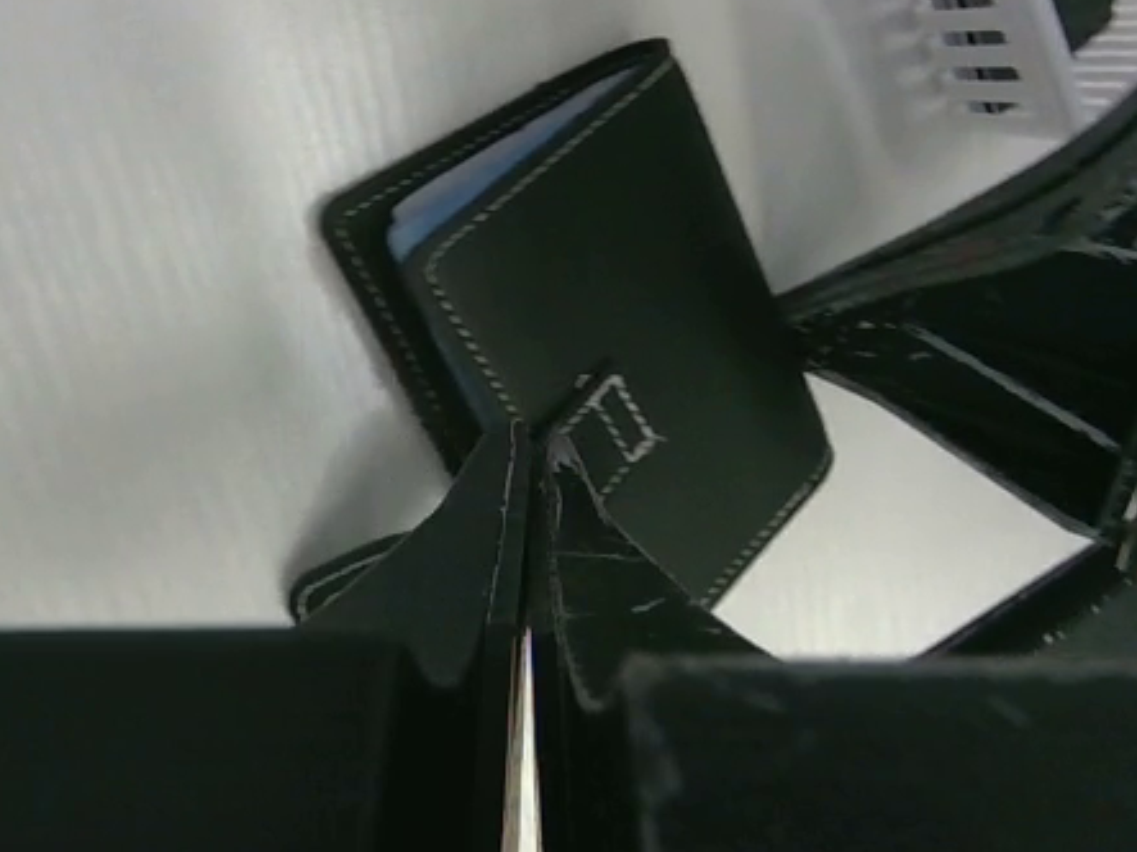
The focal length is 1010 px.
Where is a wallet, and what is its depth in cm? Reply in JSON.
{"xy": [553, 275], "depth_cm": 18.5}
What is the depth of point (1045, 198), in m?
0.176
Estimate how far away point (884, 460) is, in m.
0.265
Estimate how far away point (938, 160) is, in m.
0.257
